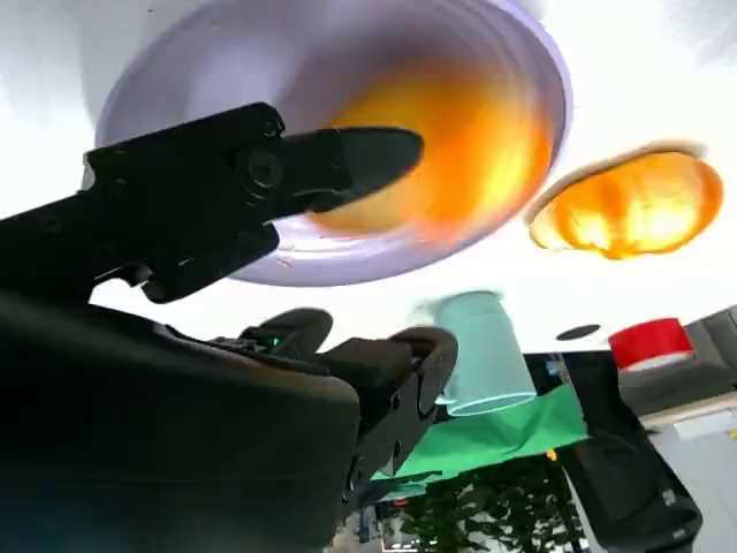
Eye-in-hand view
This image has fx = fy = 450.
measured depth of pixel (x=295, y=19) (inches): 6
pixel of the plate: (x=218, y=58)
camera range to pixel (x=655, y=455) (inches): 45
